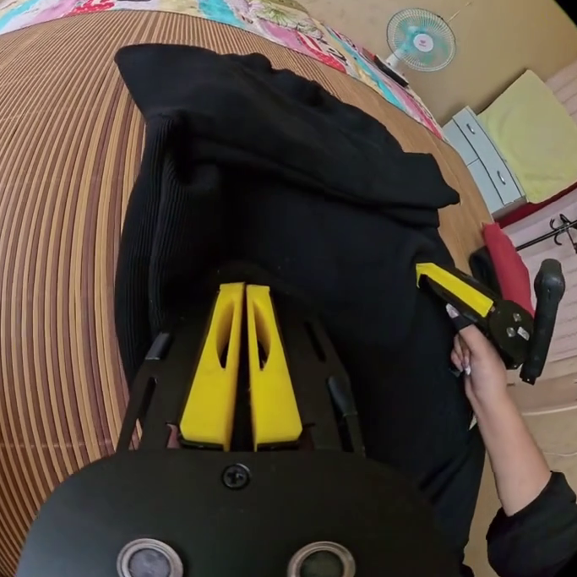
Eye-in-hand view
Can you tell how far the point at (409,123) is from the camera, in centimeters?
Somewhere near 75.8 centimeters.
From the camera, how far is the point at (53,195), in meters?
About 0.128 meters from the camera.
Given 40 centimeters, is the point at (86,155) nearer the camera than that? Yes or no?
yes
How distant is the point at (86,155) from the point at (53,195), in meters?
It comes to 0.055 meters.
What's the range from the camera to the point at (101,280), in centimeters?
14.0 centimeters.
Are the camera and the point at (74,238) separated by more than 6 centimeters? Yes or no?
yes
